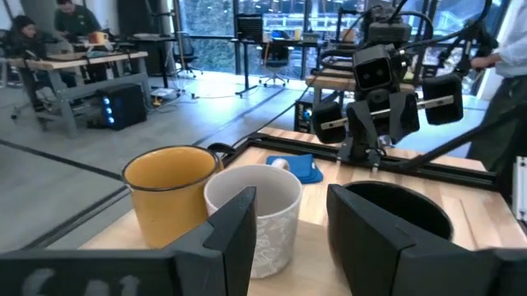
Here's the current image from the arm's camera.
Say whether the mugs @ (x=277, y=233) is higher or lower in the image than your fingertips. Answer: Lower
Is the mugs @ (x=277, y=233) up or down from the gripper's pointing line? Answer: Down
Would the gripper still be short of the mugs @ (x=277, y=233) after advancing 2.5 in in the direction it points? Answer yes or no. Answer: Yes
